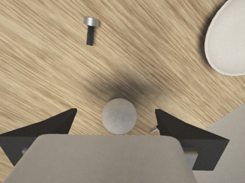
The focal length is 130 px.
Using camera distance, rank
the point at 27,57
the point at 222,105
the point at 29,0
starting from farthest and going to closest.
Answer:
the point at 222,105 → the point at 27,57 → the point at 29,0

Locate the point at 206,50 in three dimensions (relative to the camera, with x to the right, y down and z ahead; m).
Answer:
(0.106, -0.052, 0.162)

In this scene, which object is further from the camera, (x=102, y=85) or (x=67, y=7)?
(x=102, y=85)

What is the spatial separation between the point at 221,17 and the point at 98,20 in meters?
0.154

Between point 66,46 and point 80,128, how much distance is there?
0.523ft

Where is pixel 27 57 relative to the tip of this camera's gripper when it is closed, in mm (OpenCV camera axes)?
(-138, -70, 72)

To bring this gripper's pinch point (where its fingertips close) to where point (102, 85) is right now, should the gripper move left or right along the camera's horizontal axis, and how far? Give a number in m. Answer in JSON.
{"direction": "left", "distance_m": 0.026}

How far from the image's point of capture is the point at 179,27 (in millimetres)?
174

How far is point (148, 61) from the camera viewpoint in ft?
0.641

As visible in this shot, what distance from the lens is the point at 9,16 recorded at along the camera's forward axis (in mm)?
173

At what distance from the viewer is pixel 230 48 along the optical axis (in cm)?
18.0

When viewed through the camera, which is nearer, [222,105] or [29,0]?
[29,0]

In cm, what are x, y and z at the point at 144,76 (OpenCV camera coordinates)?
(3.5, -2.5, 20.6)

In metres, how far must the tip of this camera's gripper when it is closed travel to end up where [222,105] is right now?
0.209

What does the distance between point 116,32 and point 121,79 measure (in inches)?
2.71

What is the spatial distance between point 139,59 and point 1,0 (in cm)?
19.6

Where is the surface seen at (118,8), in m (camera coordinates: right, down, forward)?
(-0.005, -0.107, 0.166)

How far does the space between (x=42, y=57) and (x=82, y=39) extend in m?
0.068

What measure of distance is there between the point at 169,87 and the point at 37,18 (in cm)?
21.7

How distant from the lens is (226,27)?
16.9 centimetres

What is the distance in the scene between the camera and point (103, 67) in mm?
202

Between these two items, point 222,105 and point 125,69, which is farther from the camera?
point 222,105

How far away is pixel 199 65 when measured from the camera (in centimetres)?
19.6

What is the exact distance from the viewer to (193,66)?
7.75 inches

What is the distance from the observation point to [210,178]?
4.535ft

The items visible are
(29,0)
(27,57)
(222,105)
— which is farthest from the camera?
(222,105)
